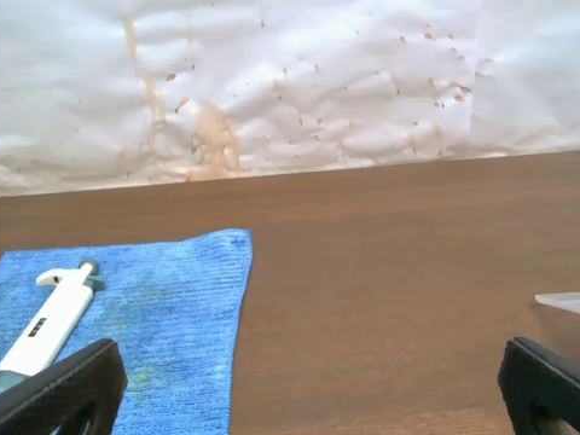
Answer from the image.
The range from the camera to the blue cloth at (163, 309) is 36.2 cm.
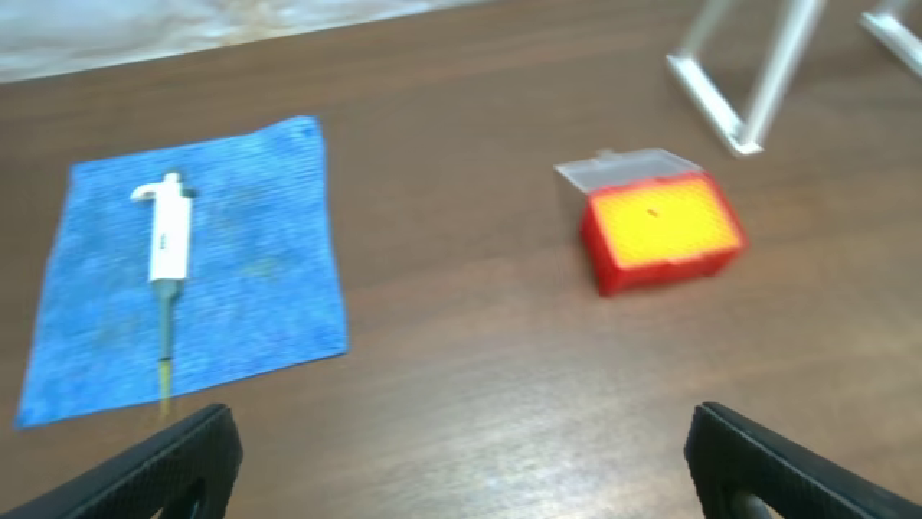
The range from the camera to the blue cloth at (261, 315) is 45.2 cm.
